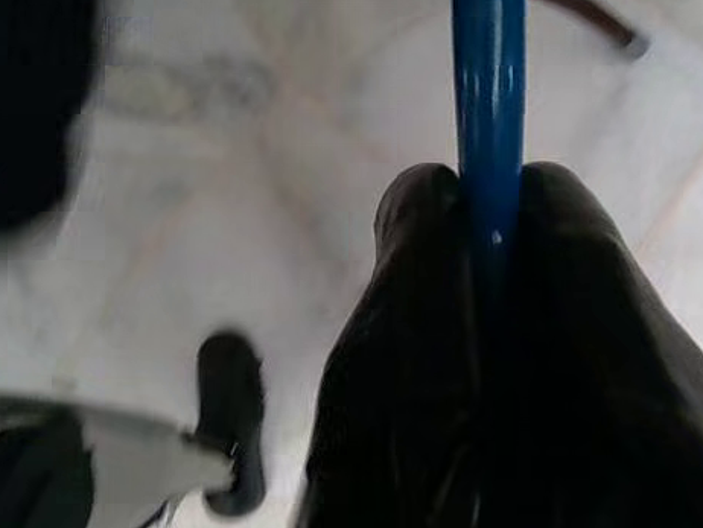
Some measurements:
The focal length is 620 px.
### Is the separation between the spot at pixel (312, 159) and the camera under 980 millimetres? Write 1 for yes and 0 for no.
1

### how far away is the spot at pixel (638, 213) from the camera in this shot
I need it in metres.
0.595 metres

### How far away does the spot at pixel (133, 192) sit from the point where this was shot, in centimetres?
66.7 centimetres

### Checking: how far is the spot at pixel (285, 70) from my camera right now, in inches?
25.1 inches

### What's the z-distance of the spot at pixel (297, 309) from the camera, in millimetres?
647 millimetres

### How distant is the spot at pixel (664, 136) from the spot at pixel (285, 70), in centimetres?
39.3 centimetres

